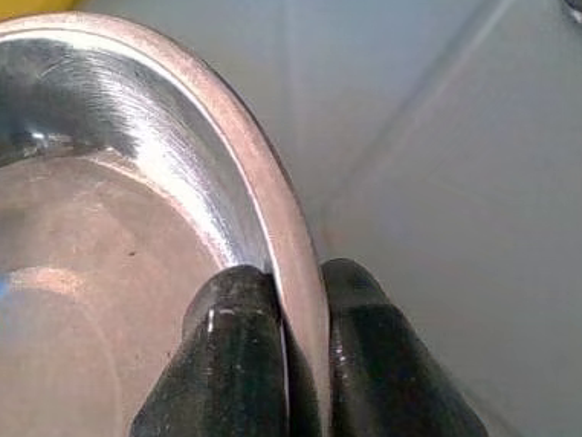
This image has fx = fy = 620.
### If I'm looking through this camera, how far away is pixel (144, 217)?
A: 13 centimetres
B: 7 centimetres
A

### Depth estimate for pixel (237, 413), please.
A: 13 centimetres
B: 6 centimetres
B

### Report the depth value at pixel (501, 358).
A: 3 centimetres
B: 6 centimetres
C: 19 centimetres
D: 11 centimetres
D

### Give the depth of pixel (353, 38) relative to the camera.
A: 14 centimetres
B: 22 centimetres
A

### Distance of pixel (16, 87) from the lens?
A: 14 centimetres
B: 2 centimetres
C: 7 centimetres
D: 3 centimetres
A

### Using depth, how far is pixel (353, 38) from pixel (16, 87)?
A: 2 centimetres
B: 8 centimetres
C: 4 centimetres
D: 14 centimetres
B

